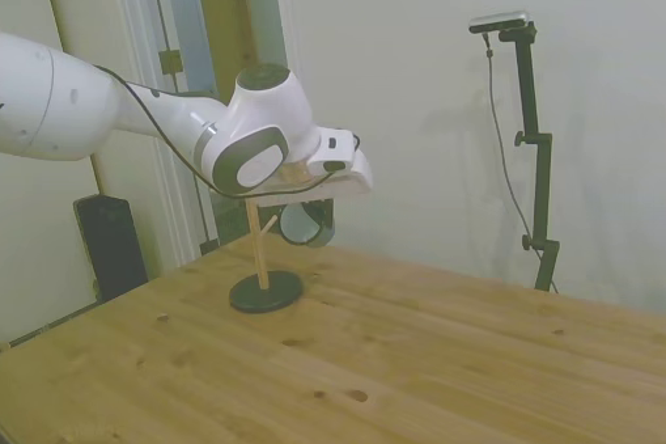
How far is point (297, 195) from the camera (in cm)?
82.9
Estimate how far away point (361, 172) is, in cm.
77.4
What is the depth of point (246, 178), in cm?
66.5
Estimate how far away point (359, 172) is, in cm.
77.3
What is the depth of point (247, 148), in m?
0.65
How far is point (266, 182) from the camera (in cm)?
80.7
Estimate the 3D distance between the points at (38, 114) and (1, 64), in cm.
4.9
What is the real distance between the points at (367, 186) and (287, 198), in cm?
13.2
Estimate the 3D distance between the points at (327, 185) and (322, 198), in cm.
4.4
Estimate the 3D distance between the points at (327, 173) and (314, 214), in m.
0.13
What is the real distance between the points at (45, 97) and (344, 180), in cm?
44.2
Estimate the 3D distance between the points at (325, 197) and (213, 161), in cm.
24.6
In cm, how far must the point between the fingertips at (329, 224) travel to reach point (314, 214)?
5.1
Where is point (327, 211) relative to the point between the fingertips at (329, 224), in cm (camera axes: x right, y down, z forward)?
-0.2, -2.7, -4.6
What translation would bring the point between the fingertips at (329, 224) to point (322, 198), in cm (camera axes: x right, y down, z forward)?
-1.0, -5.0, -7.2
